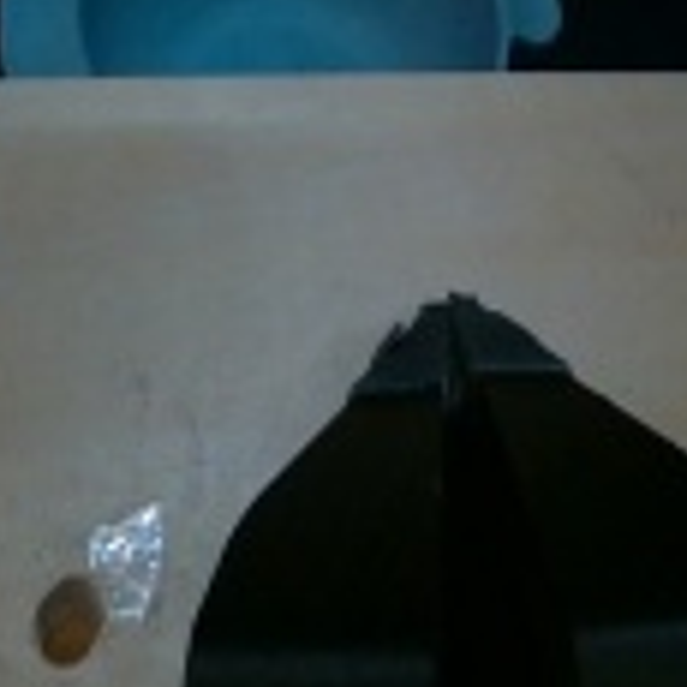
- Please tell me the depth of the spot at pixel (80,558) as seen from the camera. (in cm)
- approx. 12.0 cm
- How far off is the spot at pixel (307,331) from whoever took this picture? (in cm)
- approx. 13.5 cm
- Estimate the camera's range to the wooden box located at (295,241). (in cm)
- approx. 14.1 cm
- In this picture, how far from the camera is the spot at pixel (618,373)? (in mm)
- approx. 138 mm
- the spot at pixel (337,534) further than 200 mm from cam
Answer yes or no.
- no
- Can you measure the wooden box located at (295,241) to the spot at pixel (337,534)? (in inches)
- approx. 2.4 in
